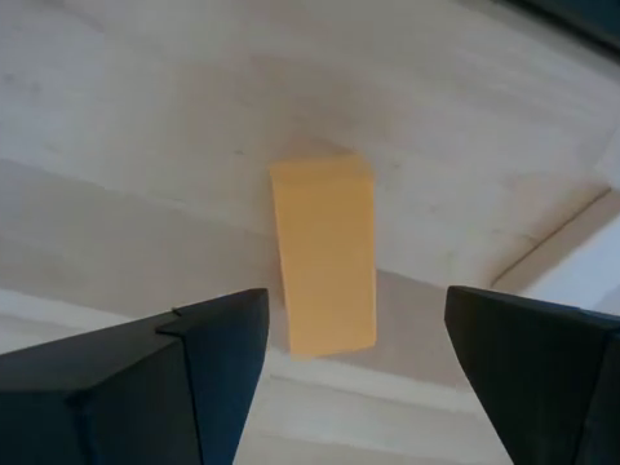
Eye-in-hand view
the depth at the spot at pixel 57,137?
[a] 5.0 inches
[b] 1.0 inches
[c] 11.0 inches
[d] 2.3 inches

[a]

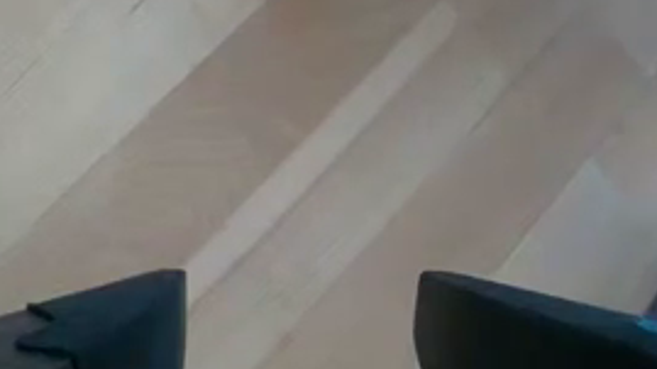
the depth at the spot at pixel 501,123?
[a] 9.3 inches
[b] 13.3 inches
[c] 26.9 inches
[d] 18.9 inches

[b]

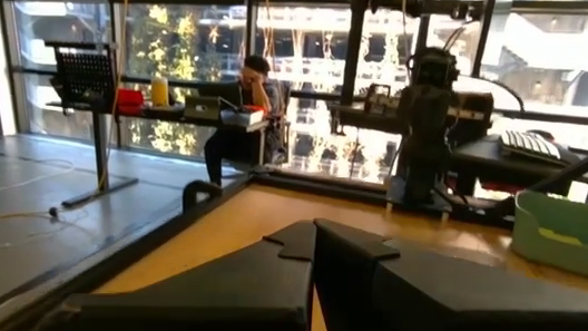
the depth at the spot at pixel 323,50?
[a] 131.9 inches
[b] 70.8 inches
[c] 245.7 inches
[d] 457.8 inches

[a]

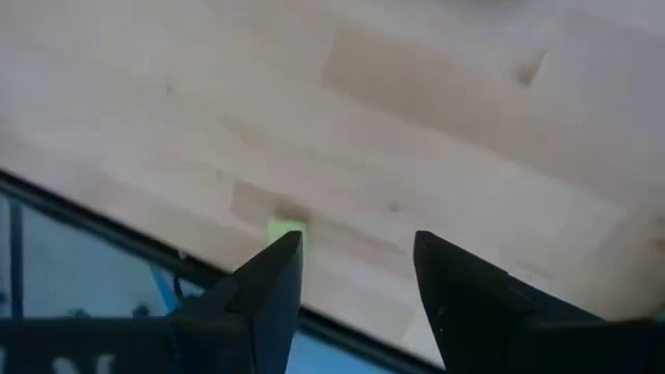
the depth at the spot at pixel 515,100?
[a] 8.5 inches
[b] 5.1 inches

[a]

